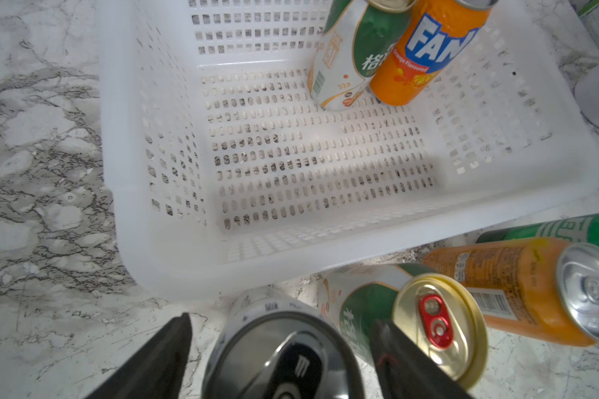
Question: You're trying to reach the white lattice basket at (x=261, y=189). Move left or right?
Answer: left

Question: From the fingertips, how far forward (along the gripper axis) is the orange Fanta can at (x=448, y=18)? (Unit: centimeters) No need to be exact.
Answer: 16 centimeters

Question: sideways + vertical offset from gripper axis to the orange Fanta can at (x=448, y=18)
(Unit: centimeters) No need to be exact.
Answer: 14 centimeters to the right, 13 centimeters up

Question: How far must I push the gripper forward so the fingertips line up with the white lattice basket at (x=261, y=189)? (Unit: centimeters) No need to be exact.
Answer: 15 centimeters

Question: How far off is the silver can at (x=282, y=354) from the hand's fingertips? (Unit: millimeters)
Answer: 19 millimeters

